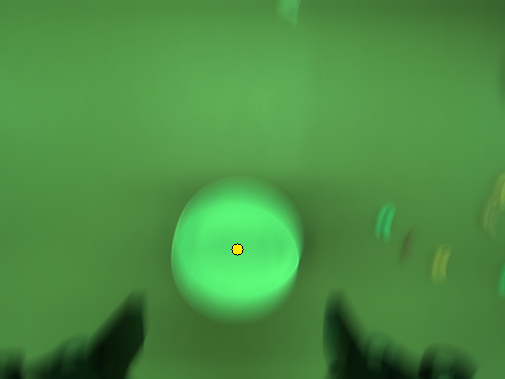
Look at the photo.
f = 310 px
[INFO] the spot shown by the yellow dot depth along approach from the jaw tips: 32.6 centimeters
